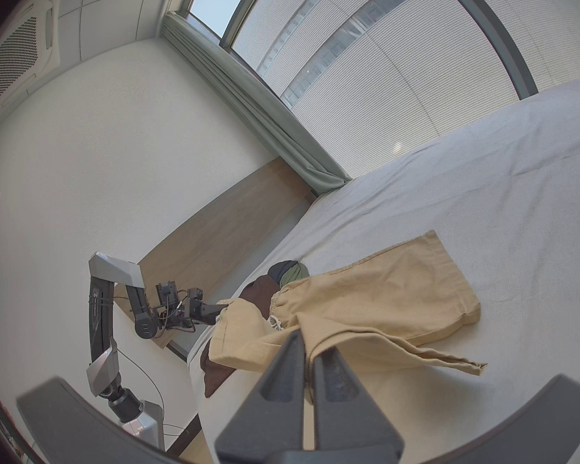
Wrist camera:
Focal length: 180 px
### Is the separation between point (x=176, y=280) and the camera under 0.5 m?
1: Yes
2: No
2

### Compute the depth of point (x=455, y=219) in camera coordinates.
1: 0.613 m
2: 0.296 m
2

### Point (x=204, y=361) is how far from the camera?
1: 1.098 m
2: 0.520 m
2

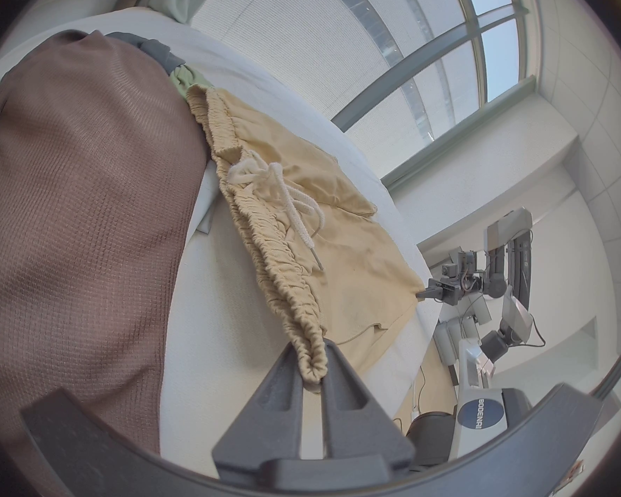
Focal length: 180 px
### Is the separation between point (x=173, y=321) and the camera under 0.2 m?
1: No
2: Yes
2

### Compute the depth of point (x=448, y=214) in camera coordinates.
1: 1.652 m
2: 1.039 m
1

### Point (x=141, y=231) is how far from the camera?
1: 0.046 m
2: 0.081 m
2

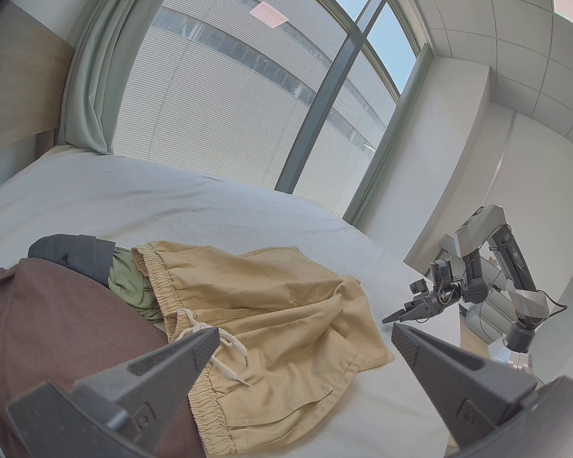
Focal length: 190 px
### Is the separation between point (x=296, y=111) and the camera under 1 m?
1: No
2: Yes
1

### Compute the depth of point (x=258, y=211) in camera coordinates.
1: 0.482 m
2: 0.823 m
2

### Point (x=213, y=76) is how far from the camera?
1: 0.885 m
2: 0.511 m
1

